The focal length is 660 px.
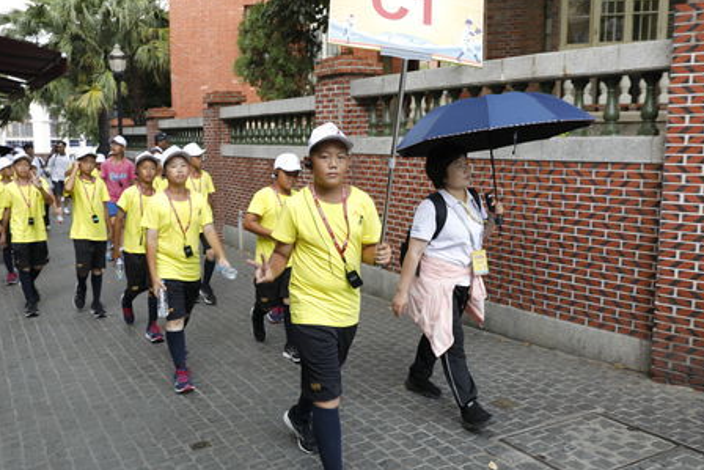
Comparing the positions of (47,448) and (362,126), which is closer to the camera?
(47,448)

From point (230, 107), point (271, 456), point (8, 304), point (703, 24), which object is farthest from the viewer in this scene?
point (230, 107)

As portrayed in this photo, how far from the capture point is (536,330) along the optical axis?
6.47 m

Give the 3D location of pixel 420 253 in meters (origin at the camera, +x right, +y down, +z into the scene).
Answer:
(0.44, 0.12, 4.32)

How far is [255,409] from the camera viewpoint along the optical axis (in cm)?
492

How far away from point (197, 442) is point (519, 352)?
128 inches

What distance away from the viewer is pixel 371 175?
869 centimetres

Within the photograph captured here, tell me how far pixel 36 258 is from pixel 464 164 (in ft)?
18.7

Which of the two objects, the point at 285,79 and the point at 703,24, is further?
the point at 285,79

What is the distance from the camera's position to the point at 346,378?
562cm

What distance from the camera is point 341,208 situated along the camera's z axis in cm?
369

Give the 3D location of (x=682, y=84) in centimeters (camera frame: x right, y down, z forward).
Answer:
(249, -114, 510)

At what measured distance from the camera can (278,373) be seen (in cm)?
571

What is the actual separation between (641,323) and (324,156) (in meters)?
3.46

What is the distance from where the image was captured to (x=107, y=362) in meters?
5.99

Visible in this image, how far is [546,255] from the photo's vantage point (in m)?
6.32

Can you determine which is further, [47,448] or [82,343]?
[82,343]

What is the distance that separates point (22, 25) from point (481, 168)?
22280 millimetres

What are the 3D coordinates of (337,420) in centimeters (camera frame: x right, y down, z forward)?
(-8, 97, 346)

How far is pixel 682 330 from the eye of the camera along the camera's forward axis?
526 cm

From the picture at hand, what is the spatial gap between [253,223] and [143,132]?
1565 centimetres

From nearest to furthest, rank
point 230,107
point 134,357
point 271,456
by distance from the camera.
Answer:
1. point 271,456
2. point 134,357
3. point 230,107

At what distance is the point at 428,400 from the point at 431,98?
386 cm
